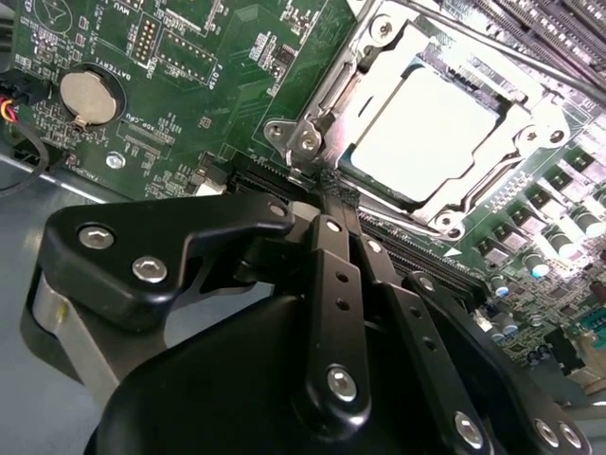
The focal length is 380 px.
The green circuit board seen at x=190, y=85 lies at a distance from the lowered cpu cover seen at x=384, y=45 of about 0.071 meters.
The distance from the camera to the lowered cpu cover seen at x=384, y=45 is 0.123 meters.
Point x=82, y=210 has a depth from the camera of 0.078 meters.
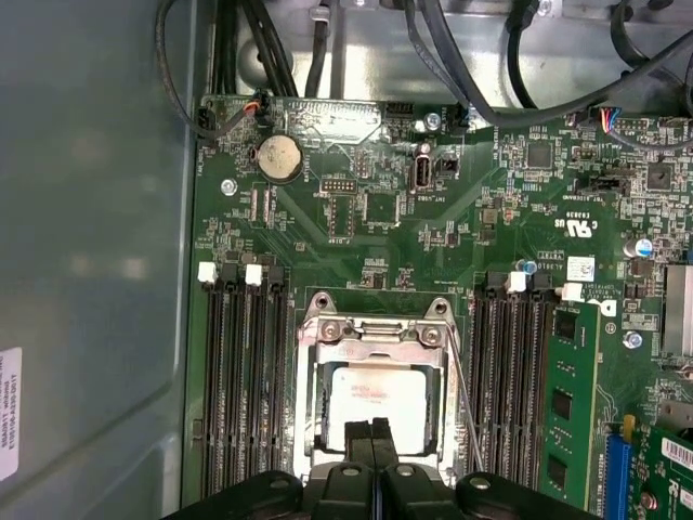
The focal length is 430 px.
The round battery seen at x=278, y=159 lies at a distance from point x=182, y=438 of about 0.139 meters.
The distance from the camera to the green board seen at x=368, y=239 is 0.203 meters.
The round battery seen at x=278, y=159 has a depth from the camera of 0.197 meters.
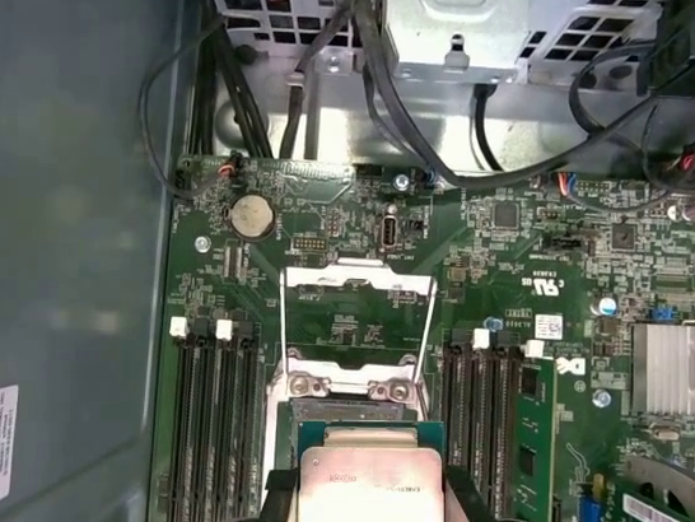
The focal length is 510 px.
Point x=70, y=484 lies at a distance from the cpu cover seen at x=357, y=280 of about 0.142 meters.
The distance from the camera to the cpu cover seen at x=357, y=280 is 0.243 meters.
Point x=458, y=285 has a depth from the camera of 0.244 meters.
